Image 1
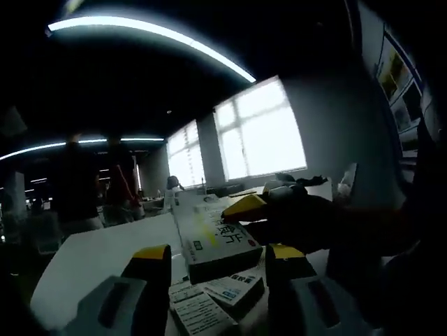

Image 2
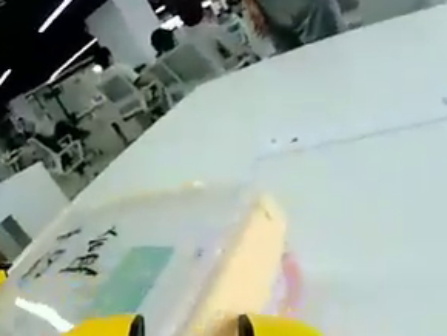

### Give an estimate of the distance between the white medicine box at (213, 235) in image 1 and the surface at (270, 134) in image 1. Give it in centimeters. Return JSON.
{"result_cm": 276}

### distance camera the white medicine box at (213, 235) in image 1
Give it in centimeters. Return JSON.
{"result_cm": 12}

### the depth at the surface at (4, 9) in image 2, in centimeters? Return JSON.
{"result_cm": 302}

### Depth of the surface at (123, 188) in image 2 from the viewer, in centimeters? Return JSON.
{"result_cm": 58}

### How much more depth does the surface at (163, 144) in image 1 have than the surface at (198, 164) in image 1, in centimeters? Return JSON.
{"result_cm": 115}

